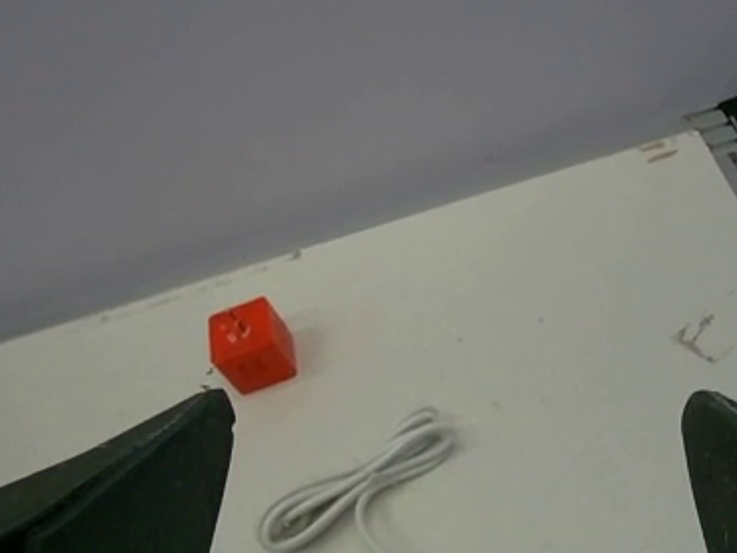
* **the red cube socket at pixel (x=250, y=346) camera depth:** 718 millimeters
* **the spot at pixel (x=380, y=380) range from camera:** 711 millimeters
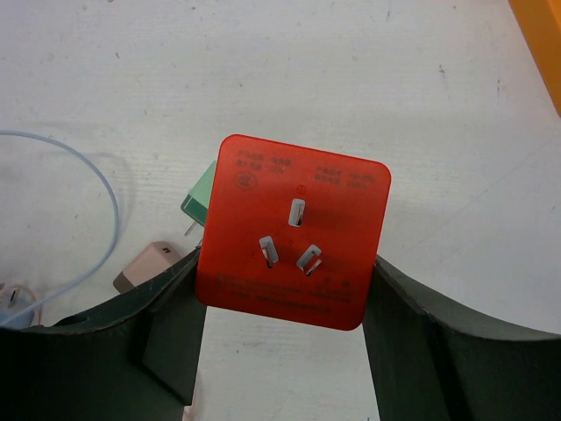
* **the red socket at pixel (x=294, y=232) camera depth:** 115 millimeters
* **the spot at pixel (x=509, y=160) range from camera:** 252 millimeters
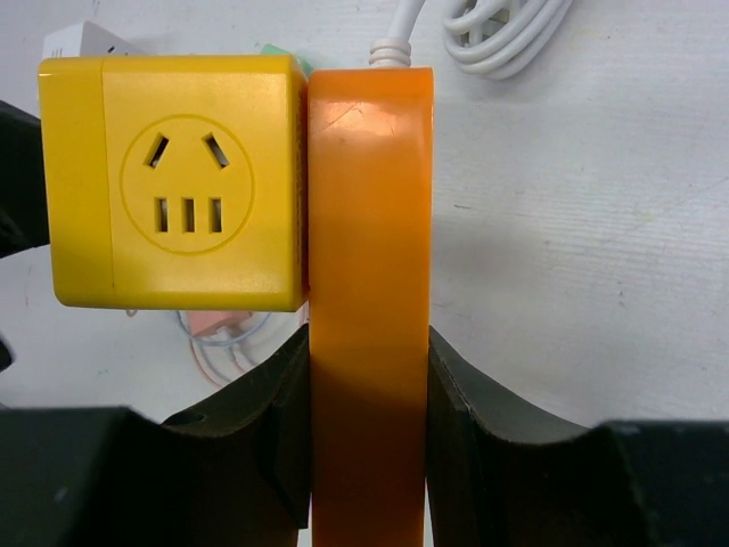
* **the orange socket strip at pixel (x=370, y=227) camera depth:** 107 millimeters
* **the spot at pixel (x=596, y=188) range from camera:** 231 millimeters
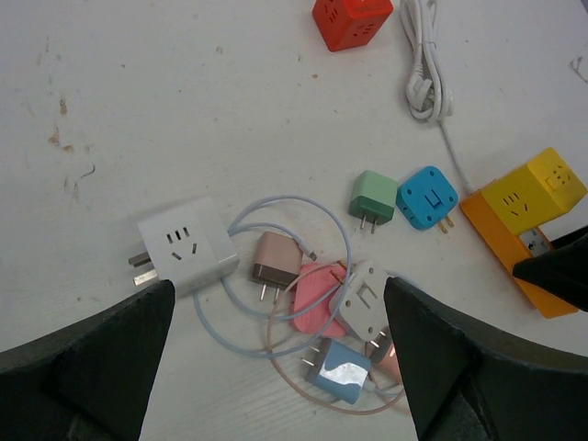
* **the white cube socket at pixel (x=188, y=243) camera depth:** 263 millimeters
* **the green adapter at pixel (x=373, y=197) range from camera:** 357 millimeters
